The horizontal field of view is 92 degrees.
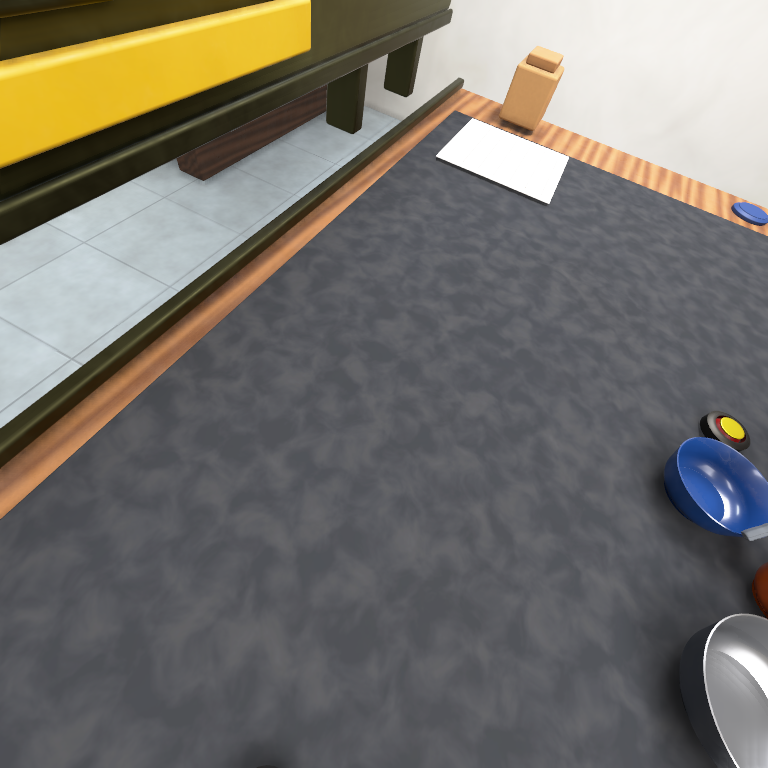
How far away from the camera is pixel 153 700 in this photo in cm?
37.5

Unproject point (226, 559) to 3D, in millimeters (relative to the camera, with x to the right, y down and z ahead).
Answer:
(-193, 215, 453)

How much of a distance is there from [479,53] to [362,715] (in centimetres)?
349.1

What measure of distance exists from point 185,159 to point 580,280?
2266 mm

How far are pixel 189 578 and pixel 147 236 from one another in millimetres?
1974

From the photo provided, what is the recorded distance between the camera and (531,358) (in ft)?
2.38

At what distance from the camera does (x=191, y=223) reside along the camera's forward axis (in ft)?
6.46

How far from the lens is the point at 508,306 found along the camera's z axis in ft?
2.62

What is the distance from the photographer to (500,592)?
19.09 inches

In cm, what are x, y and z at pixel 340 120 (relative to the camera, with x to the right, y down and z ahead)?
(-12.9, -78.1, 109.9)

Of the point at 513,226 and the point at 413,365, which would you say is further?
the point at 513,226

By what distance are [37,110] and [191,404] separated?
376 mm

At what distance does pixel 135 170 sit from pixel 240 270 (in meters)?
0.21

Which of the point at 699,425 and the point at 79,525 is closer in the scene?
the point at 79,525

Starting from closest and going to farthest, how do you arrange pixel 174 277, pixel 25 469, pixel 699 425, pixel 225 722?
pixel 225 722 → pixel 25 469 → pixel 699 425 → pixel 174 277

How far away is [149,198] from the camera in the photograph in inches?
79.65

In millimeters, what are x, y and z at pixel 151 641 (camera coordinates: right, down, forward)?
(-251, 278, 400)

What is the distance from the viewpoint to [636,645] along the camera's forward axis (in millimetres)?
478

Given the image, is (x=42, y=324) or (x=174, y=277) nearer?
(x=42, y=324)

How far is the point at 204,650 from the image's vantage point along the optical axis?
1.322 ft

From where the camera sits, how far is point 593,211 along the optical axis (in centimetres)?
109.6

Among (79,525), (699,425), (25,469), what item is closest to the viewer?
(79,525)

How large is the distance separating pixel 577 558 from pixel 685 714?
0.19m
